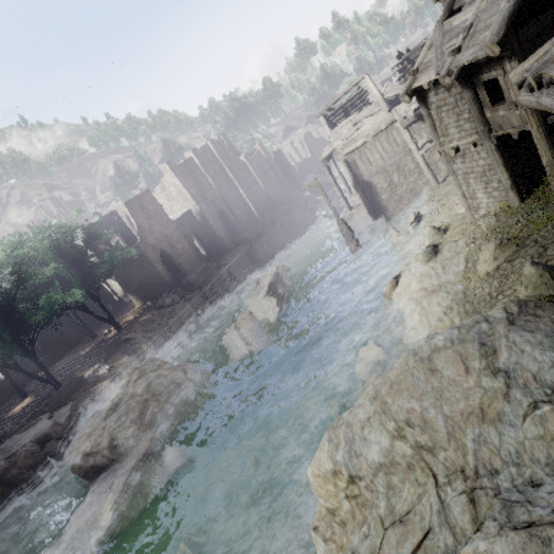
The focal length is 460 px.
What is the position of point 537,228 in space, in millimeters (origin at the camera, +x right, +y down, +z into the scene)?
(8609, -1621, 14296)

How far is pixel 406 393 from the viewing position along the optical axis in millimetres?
8436

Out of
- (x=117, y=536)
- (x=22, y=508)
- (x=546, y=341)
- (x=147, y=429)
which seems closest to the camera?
(x=546, y=341)

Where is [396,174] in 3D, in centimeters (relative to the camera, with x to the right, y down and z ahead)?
(904, -770, 3346)

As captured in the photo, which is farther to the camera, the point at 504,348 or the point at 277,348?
the point at 277,348

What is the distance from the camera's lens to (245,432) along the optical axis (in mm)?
20193

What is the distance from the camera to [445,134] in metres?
18.2

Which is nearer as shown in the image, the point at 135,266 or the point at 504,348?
the point at 504,348

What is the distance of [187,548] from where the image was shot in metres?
15.0

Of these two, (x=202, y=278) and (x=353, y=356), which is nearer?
(x=353, y=356)

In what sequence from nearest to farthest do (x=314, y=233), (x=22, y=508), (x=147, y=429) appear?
(x=147, y=429)
(x=22, y=508)
(x=314, y=233)

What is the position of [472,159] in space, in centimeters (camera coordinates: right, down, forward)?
(795, -479, 1770)

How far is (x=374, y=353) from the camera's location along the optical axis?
17146mm

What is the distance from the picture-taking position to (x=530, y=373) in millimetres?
7266

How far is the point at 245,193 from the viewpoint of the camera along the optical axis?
209 ft

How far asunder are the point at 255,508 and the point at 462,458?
33.2 ft

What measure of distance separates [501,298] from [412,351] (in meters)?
5.48

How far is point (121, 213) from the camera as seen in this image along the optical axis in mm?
53867

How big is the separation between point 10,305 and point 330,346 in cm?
2439

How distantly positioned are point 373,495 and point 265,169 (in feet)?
213

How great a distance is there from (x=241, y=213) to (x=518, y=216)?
158 feet

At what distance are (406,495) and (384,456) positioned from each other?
759 millimetres

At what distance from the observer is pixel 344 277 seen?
29114 millimetres
